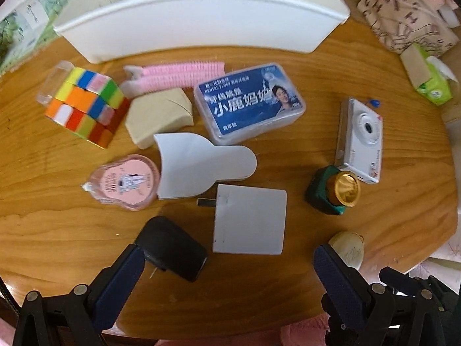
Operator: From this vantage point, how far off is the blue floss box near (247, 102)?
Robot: 16cm
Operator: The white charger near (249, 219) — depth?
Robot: 16cm
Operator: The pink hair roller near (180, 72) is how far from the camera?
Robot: 17cm
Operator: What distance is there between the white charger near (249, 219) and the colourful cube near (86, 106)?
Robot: 16cm
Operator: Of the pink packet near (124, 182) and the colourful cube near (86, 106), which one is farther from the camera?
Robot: the pink packet
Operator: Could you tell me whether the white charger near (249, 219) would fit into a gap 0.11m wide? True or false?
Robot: true
